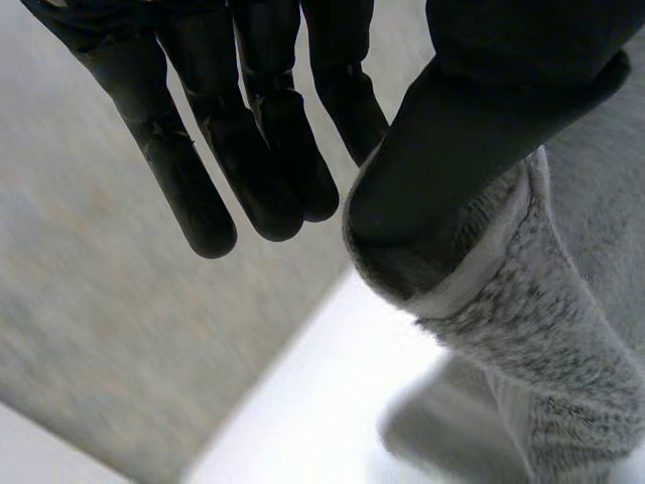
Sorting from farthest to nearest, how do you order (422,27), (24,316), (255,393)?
(422,27) > (255,393) > (24,316)

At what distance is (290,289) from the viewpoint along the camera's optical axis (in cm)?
73.8

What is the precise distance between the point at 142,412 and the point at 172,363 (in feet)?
0.303

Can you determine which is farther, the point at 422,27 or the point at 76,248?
the point at 422,27

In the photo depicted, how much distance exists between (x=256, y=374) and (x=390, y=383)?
0.306 metres

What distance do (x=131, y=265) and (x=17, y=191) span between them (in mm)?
193

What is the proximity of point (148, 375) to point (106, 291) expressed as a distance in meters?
0.156

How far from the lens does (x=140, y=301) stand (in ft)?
2.134

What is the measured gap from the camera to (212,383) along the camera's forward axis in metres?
0.693

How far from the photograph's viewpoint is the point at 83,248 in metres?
0.620

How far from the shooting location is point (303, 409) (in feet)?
1.899

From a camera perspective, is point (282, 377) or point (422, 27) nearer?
point (282, 377)

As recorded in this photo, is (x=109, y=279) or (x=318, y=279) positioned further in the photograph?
(x=318, y=279)

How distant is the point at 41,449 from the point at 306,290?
0.464 m

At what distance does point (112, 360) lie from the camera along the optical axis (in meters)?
0.638

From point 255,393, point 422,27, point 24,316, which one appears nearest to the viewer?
point 24,316

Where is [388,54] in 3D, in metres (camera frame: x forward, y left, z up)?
(0.797, -0.132, 0.386)

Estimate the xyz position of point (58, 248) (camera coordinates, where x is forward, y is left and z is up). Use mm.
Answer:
(608, 410, -5)

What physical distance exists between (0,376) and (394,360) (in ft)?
1.912

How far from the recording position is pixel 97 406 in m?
0.632

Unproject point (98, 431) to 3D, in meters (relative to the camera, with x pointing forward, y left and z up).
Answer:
(0.634, 0.364, -0.301)

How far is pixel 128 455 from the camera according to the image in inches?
25.54

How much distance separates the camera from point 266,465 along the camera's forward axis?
54.5 cm
